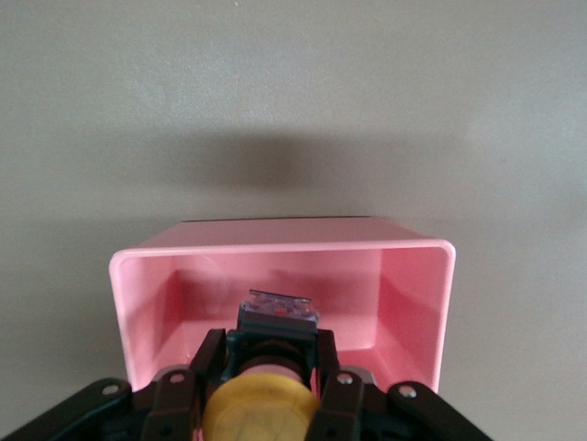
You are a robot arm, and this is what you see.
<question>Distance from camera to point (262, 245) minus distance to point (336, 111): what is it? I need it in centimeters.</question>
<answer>Roughly -5.5 centimetres</answer>
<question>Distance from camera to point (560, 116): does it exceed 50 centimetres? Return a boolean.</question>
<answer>False</answer>
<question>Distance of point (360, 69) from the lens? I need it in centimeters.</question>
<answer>Roughly 19.9 centimetres</answer>
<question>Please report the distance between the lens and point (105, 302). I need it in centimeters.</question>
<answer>Roughly 21.8 centimetres</answer>
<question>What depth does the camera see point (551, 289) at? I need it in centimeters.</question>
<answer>Roughly 25.0 centimetres</answer>
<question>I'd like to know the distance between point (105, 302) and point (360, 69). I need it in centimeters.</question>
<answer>Roughly 20.7 centimetres</answer>
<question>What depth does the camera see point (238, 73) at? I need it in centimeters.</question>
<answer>Roughly 19.3 centimetres</answer>
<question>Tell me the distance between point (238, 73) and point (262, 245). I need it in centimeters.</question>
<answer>Roughly 10.3 centimetres</answer>
